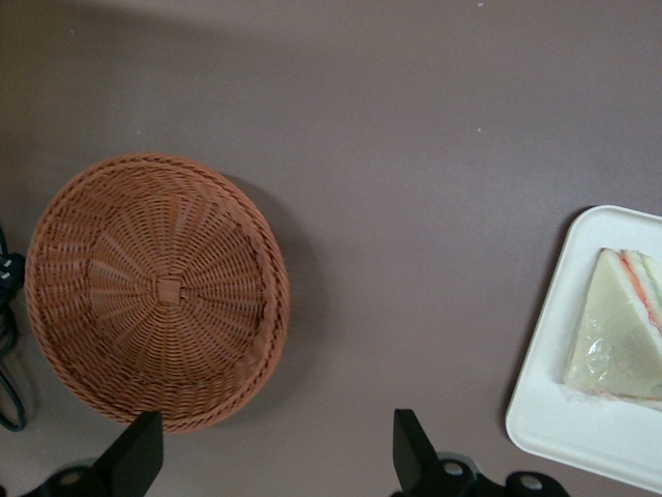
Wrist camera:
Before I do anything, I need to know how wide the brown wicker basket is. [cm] 29.1 cm
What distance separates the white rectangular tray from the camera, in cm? 40.7 cm
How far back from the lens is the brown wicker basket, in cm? 45.0 cm
